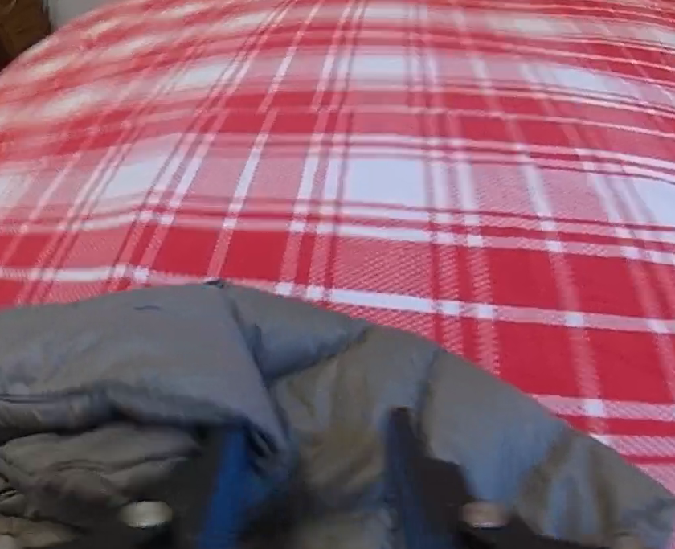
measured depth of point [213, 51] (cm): 48.8
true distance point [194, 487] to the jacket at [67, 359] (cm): 9.7
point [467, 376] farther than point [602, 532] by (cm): 5.3
